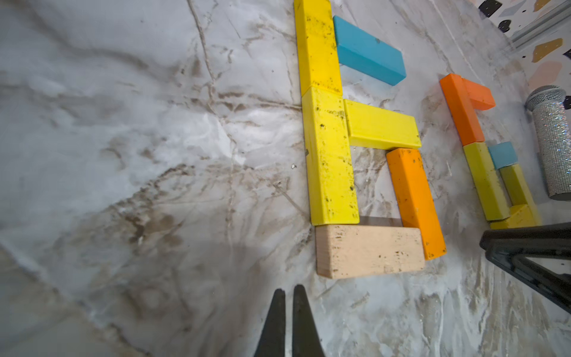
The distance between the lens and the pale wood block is 4.9 inches.
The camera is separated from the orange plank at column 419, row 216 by 6.4 inches.
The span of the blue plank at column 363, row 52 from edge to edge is 1.4 inches.
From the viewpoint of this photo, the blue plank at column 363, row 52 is 7.0 inches away.
